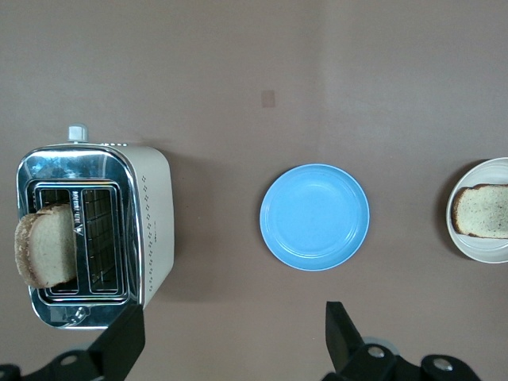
(1) the plate at (x=314, y=216), width
(A) 35.7 cm
(B) 19.7 cm
Solution: (B)
(2) distance from camera to the toaster?
(A) 59.6 cm
(B) 93.2 cm
(C) 38.1 cm
Solution: (C)
(3) Can you see whether the top bread slice at (x=44, y=244) or the plate at (x=314, y=216) is farther from the camera?
(A) the top bread slice
(B) the plate
Solution: (B)
(4) Before I do anything, I need to know how wide the top bread slice at (x=44, y=244) is.
(A) 10.9 cm
(B) 7.1 cm
(C) 4.6 cm
(D) 2.9 cm
Solution: (B)
